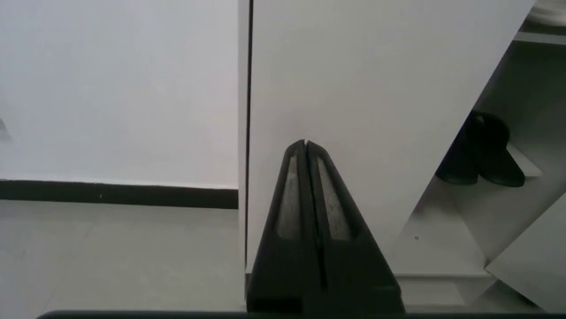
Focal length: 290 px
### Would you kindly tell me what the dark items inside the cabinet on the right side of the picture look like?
A pair of black slippers

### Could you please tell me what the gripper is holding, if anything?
Nothing

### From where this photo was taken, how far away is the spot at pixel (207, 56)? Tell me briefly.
Somewhere near 0.486 meters.

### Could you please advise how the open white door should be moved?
Swing it gently on its hinges

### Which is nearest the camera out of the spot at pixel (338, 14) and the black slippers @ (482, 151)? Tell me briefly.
The spot at pixel (338, 14) sits closer.

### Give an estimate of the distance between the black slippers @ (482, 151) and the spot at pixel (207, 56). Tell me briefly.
It comes to 0.461 meters.

